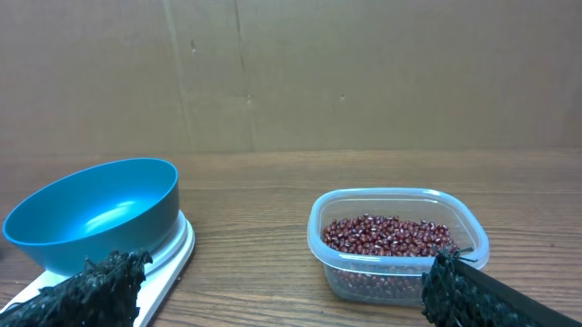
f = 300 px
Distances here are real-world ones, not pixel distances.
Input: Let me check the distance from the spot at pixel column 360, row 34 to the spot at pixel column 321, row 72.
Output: In the real scene, the spot at pixel column 360, row 34 and the spot at pixel column 321, row 72 are separated by 9.5cm, point to point.
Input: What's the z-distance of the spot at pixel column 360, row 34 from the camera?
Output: The estimated depth of the spot at pixel column 360, row 34 from the camera is 52.5cm.
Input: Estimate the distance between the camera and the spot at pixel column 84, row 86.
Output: Seen from the camera, the spot at pixel column 84, row 86 lies at a depth of 64.3cm.
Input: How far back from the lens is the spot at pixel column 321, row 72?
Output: The depth of the spot at pixel column 321, row 72 is 56.1cm.
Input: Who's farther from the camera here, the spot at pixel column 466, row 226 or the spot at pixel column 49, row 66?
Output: Comparing the spot at pixel column 466, row 226 with the spot at pixel column 49, row 66, the object at greater depth is the spot at pixel column 49, row 66.
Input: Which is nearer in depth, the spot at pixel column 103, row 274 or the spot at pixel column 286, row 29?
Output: Looking at the spot at pixel column 103, row 274 and the spot at pixel column 286, row 29, what sits nearer the lens is the spot at pixel column 103, row 274.
